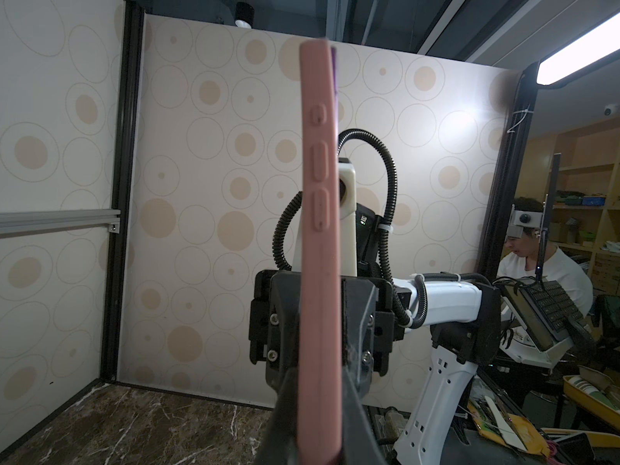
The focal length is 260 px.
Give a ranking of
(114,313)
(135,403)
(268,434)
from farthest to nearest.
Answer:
(114,313), (135,403), (268,434)

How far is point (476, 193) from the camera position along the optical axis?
2.313 ft

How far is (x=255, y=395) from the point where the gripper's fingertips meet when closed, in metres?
0.814

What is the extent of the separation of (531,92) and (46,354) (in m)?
1.289

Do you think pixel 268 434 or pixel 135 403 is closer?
pixel 268 434

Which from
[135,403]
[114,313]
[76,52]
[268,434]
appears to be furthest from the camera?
[114,313]

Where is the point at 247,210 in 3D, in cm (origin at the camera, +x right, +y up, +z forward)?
(-17.6, 5.8, 73.8)

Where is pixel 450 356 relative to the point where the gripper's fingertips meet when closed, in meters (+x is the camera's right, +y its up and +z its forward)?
(0.235, -0.144, 0.339)

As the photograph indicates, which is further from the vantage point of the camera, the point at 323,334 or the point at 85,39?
the point at 85,39

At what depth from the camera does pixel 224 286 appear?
76.0 cm

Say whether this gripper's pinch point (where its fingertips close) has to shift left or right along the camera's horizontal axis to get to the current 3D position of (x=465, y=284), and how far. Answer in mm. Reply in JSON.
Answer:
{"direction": "right", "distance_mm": 247}

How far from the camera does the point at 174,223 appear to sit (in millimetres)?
749

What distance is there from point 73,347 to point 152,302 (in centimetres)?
18.9

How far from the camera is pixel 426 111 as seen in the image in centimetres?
68.8

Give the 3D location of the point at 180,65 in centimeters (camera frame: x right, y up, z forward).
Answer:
(-35.2, 42.6, 71.7)

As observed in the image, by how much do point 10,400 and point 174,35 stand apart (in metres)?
0.873

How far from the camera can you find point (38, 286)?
56.5cm

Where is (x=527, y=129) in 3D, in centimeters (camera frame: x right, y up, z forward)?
(55.3, 24.5, 64.9)

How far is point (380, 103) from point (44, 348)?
97.6 centimetres

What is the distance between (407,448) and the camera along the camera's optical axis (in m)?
0.436

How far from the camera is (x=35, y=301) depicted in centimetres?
56.1

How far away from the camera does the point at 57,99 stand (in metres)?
0.547

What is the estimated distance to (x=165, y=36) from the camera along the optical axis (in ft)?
2.338

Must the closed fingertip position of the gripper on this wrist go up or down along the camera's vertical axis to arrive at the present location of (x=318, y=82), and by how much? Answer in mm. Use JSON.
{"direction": "up", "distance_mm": 95}

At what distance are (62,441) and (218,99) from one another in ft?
2.661

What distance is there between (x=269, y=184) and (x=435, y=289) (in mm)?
507

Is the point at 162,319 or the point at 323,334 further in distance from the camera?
the point at 162,319
